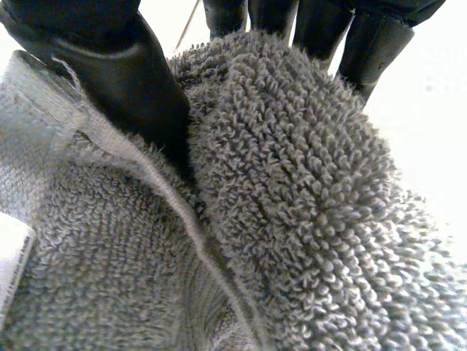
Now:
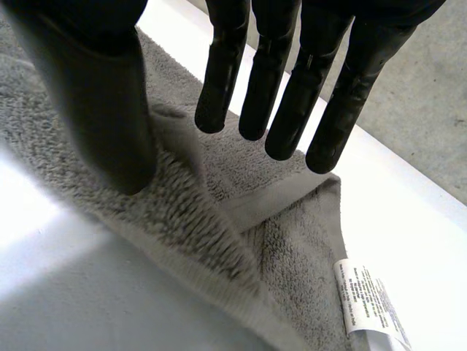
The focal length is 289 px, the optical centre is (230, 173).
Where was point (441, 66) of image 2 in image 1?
out of view
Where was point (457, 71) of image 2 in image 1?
out of view
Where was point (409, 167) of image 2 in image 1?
out of view
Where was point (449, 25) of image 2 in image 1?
out of view
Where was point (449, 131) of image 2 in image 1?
out of view
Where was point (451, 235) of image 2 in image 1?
out of view
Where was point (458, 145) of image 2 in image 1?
out of view
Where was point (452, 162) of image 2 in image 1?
out of view
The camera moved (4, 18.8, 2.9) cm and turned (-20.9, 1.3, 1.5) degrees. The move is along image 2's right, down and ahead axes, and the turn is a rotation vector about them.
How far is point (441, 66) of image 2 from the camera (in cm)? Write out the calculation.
In image 1: out of view, so can't triangulate
Depth by eye ≈ 49.3 cm
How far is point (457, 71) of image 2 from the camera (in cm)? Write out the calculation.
In image 1: out of view, so can't triangulate
Depth by eye ≈ 48.4 cm
